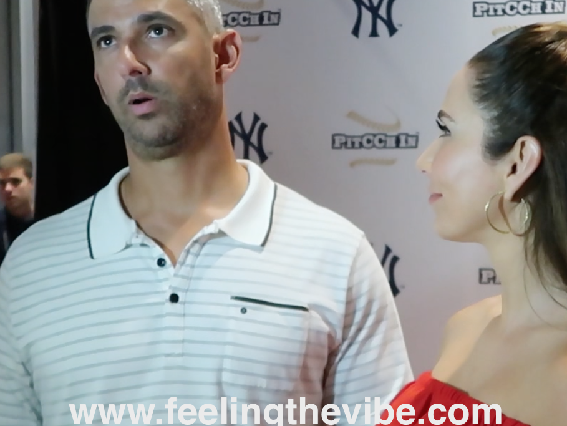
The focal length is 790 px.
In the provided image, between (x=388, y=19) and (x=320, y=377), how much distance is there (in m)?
0.79

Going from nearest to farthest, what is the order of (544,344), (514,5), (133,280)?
(544,344)
(133,280)
(514,5)

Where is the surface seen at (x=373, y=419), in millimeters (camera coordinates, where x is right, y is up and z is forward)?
(95, -219, 830)

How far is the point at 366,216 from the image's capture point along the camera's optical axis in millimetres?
1427

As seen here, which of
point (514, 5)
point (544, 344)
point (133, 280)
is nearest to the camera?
point (544, 344)

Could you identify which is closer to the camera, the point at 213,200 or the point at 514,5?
the point at 213,200

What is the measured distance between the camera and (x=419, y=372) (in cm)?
140

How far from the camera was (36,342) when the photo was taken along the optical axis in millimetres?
813

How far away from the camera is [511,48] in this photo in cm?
73

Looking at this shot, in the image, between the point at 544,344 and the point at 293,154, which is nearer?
the point at 544,344

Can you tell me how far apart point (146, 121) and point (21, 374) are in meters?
0.29

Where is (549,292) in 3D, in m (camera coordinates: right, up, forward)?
(0.25, -0.07, 0.73)

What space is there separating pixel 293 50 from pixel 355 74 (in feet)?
0.40

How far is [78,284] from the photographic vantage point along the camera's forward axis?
2.75ft

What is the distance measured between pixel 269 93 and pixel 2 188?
611mm

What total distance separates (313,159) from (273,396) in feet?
2.34

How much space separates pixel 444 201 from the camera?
772 mm

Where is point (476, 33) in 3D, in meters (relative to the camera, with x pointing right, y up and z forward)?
(0.35, 0.32, 1.41)

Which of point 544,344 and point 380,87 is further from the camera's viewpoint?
point 380,87

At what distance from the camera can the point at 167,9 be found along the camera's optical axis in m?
0.81

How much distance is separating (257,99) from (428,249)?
404 millimetres

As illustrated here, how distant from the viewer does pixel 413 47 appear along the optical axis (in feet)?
4.63

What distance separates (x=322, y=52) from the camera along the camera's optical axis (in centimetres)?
144
